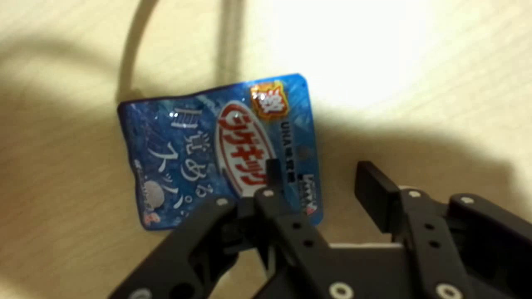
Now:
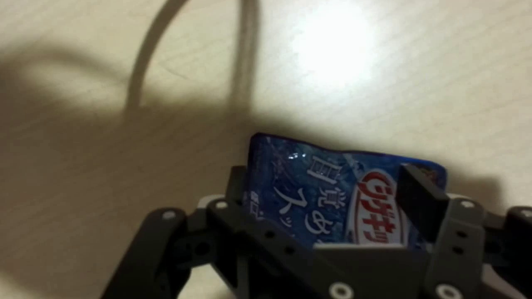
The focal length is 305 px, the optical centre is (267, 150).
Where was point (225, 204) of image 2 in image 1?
on the gripper
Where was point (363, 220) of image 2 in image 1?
moved
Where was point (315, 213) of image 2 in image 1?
moved
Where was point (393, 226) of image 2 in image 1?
moved
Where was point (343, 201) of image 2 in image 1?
moved
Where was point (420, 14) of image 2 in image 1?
out of view
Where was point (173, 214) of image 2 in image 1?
on the gripper
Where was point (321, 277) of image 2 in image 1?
on the gripper
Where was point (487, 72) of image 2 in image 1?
out of view
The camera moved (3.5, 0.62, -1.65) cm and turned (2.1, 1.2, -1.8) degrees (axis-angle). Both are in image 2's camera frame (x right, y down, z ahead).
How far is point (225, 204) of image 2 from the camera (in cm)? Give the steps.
In image 1: it moves with the camera, so can't triangulate
Estimated depth ~ 11.8 cm
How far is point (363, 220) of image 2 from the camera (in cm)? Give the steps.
In image 1: it moved, so can't triangulate
Estimated depth ~ 17.6 cm
